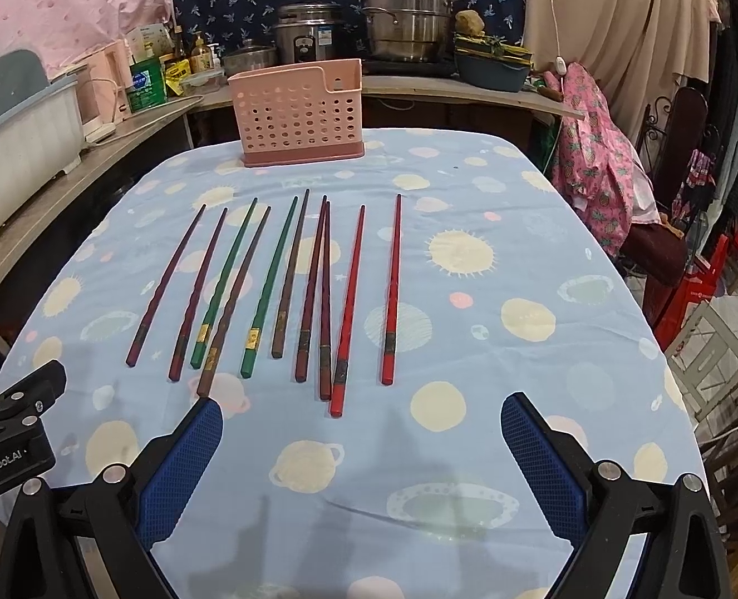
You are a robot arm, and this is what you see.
depth reading for the back shelf @ (x=436, y=90): 75 cm
farther object (pixel (x=247, y=481) | pixel (x=346, y=165)): pixel (x=346, y=165)
estimated depth of pixel (x=283, y=476): 18 cm
depth to pixel (x=77, y=283): 31 cm
larger camera distance pixel (x=368, y=269) or pixel (x=250, y=416): pixel (x=368, y=269)
depth to pixel (x=461, y=26): 86 cm
the back shelf @ (x=436, y=90) ↔ pixel (x=77, y=283) distance: 86 cm
